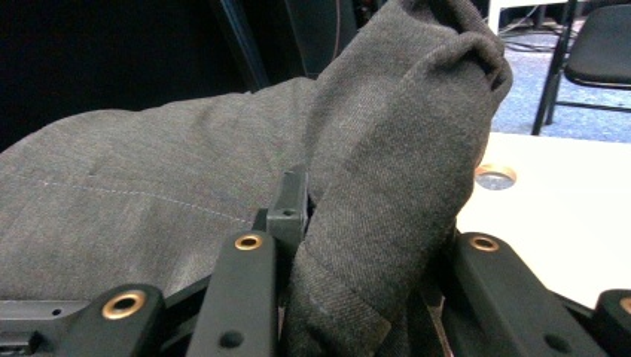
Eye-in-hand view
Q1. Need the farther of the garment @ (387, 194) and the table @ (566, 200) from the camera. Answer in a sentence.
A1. Between the garment @ (387, 194) and the table @ (566, 200), the object deeper in the scene is the table.

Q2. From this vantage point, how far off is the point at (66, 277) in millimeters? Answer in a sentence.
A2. The camera sees the point at (66, 277) at a depth of 127 millimeters.

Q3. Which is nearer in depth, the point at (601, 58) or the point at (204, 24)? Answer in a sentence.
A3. In this photo, of the point at (601, 58) and the point at (204, 24), the one closer to the camera is the point at (601, 58).

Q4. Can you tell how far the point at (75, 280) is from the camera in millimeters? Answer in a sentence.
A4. The camera sees the point at (75, 280) at a depth of 125 millimeters.

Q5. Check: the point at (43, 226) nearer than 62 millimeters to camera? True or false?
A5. false

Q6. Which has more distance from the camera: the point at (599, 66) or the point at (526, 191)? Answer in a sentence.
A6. For the point at (526, 191) versus the point at (599, 66), the deeper object is the point at (599, 66).

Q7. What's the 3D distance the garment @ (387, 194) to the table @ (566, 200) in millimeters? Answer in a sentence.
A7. The distance of the garment @ (387, 194) from the table @ (566, 200) is about 385 millimeters.

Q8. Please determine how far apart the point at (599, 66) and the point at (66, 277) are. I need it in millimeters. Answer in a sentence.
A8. From the point at (599, 66) to the point at (66, 277) it is 1030 millimeters.

